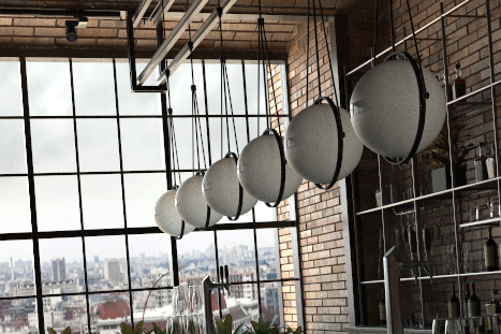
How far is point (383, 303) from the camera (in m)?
7.842
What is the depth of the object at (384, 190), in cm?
766.9
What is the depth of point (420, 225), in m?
6.919
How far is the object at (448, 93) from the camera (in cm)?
663.7
